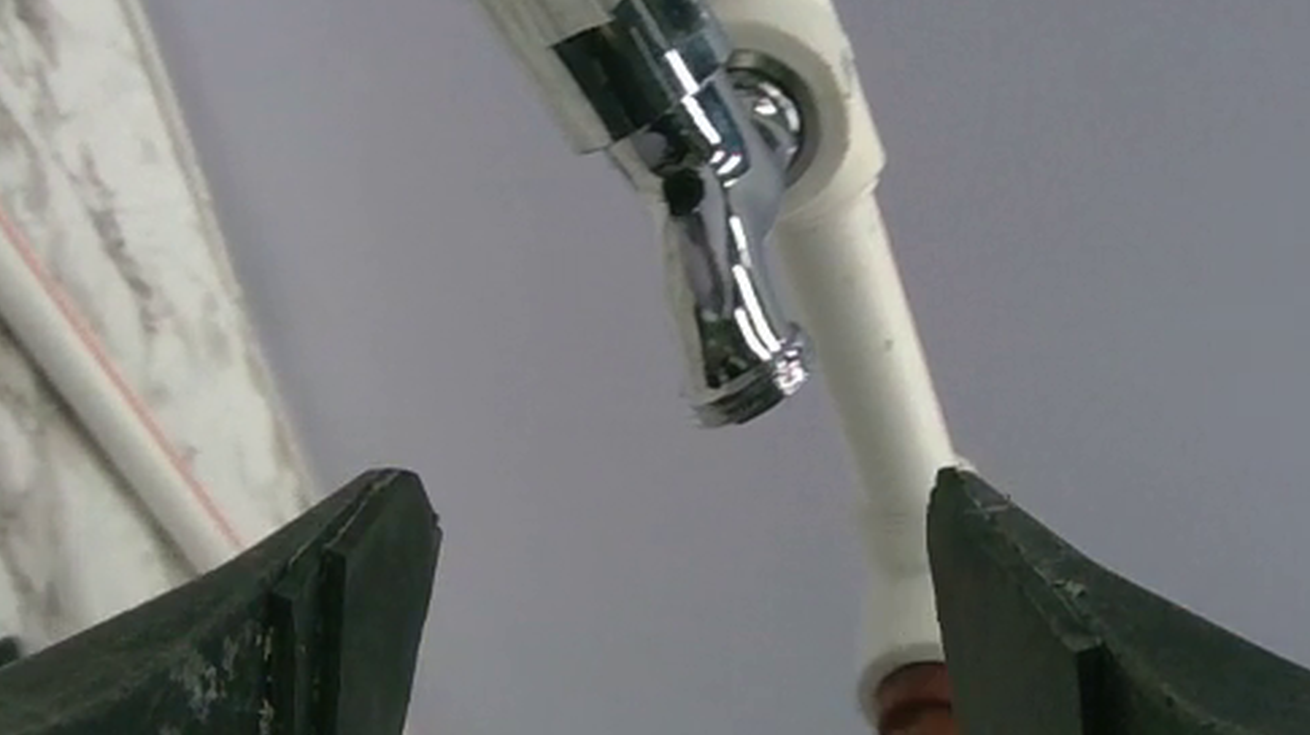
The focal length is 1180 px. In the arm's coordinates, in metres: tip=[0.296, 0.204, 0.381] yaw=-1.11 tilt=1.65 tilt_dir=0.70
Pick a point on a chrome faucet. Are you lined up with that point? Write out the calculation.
Chrome faucet: pixel (665, 101)
Spot straight below the gripper: left of the image
Offset right in the image ≈ -0.032 m (measured parallel to the ground, though from here the point appears right of the landing spot)
Offset up in the image ≈ 0.041 m
Image right, in the arm's axes = (cos(yaw), sin(yaw)) = (cos(-1.11), sin(-1.11)) = (0.445, -0.896)
Image up, in the arm's axes = (-sin(yaw), cos(yaw)) = (0.896, 0.445)
Move = offset right × image right + offset up × image up = -0.032 × (0.445, -0.896) + 0.041 × (0.896, 0.445) = (0.022, 0.047) m
Target = tip + move = (0.296, 0.204) + (0.022, 0.047) = (0.318, 0.251) m
Length of the move = √(0.022² + 0.047²) = 0.052 m
Lined up (within 0.02 m)? 0.052 ≥ 0.02, so no
